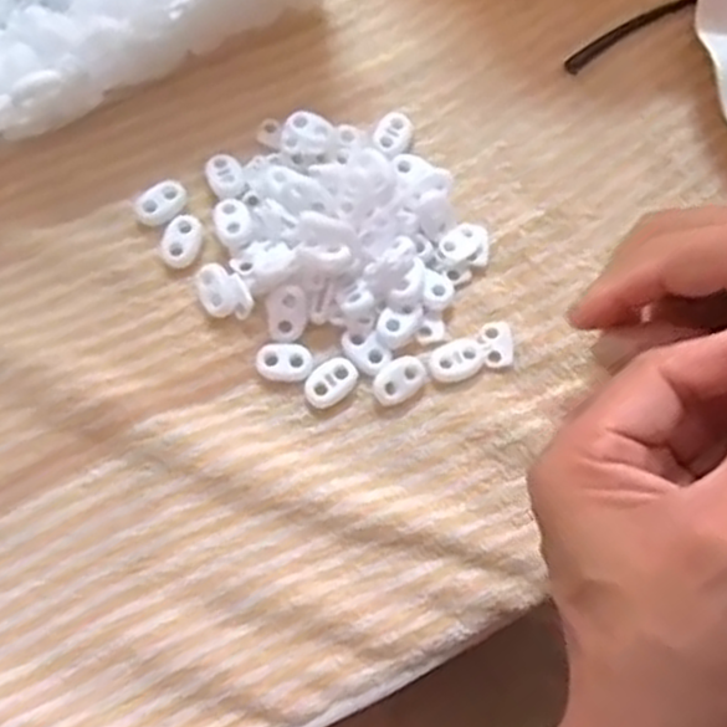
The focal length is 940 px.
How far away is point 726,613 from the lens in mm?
227

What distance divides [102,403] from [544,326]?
0.585ft

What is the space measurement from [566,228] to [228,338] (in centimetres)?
14.8

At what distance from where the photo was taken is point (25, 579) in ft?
1.144

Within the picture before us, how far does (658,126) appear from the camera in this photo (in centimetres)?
40.7

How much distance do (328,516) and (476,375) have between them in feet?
0.267

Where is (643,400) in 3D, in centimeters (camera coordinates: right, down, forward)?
(7.8, 1.0, 26.2)

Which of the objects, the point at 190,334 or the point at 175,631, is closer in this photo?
the point at 175,631

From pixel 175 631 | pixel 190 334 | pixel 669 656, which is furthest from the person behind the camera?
pixel 190 334

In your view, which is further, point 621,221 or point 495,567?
point 621,221

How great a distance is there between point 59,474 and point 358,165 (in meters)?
0.168

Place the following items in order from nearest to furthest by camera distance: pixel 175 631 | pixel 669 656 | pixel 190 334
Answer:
pixel 669 656 < pixel 175 631 < pixel 190 334

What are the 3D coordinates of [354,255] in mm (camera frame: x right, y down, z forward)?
(-3, -42, 366)

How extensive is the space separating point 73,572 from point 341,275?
0.152 meters

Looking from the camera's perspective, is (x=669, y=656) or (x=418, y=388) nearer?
(x=669, y=656)

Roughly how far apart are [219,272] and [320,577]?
127mm

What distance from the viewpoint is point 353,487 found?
1.173 ft

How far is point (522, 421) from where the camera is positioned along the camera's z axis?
0.364 metres

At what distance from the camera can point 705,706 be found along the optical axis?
232 millimetres

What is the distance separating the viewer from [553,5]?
0.425 meters

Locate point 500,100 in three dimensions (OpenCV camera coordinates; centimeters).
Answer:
(6.0, -11.5, 41.1)

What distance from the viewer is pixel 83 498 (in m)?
0.357

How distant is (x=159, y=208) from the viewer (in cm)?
38.9
